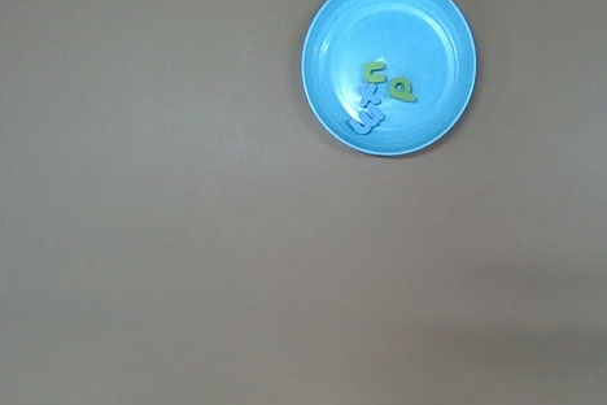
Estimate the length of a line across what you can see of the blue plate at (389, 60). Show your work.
True span ≈ 19.8 cm
Edges: (301, 64), (475, 64)
Span in the image = 475 − 301 = 174 px
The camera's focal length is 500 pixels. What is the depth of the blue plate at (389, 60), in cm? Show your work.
Distance = focal length × true span / span in the image = 500 × 19.8 / 174 = 56.9 cm
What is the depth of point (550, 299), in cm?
62.8
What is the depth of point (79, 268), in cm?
64.0
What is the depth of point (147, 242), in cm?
63.2
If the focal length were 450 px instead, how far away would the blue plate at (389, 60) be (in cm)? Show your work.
Distance = focal length × true span / span in the image = 450 × 19.8 / 174 = 51.2 cm
